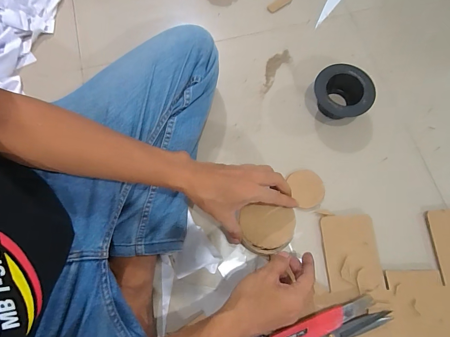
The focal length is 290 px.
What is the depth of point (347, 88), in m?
0.513
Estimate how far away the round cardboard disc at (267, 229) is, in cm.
43.5
